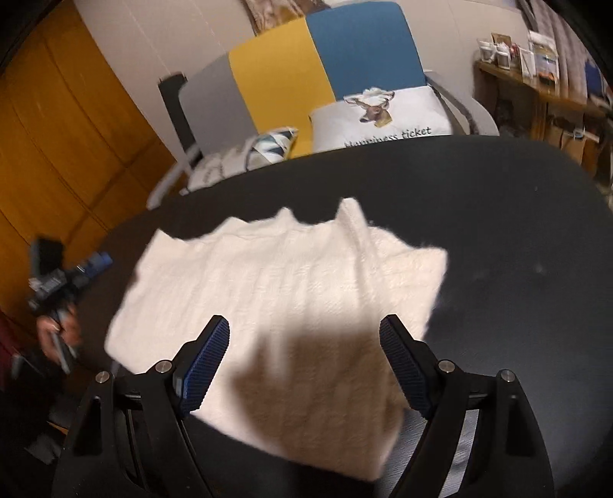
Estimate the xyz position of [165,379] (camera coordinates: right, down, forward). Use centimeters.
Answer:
(-4.8, 4.3, 6.4)

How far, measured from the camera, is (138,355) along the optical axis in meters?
0.244

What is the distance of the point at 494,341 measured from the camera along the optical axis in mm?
133

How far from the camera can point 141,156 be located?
1.243 metres

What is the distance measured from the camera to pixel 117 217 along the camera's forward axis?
3.600ft

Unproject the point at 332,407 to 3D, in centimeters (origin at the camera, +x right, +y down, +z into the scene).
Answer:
(2.2, 10.8, 14.2)

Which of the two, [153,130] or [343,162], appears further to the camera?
[153,130]

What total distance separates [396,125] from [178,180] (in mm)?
974

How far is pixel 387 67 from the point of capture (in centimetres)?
61.7

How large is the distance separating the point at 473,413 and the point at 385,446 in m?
0.074

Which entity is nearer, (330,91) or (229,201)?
(229,201)

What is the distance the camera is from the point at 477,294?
161mm

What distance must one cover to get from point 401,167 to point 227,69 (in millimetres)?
980

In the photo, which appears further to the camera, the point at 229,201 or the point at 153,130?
the point at 153,130

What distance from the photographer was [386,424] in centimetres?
12.4

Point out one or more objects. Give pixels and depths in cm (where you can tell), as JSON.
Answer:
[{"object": "cream knitted garment", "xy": [291, 284], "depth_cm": 21.0}, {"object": "dark round table", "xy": [498, 238], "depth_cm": 17.2}, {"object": "wooden shelf", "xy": [536, 81]}]

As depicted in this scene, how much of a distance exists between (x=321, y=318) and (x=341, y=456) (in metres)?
0.111

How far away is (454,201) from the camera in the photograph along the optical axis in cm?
21.8
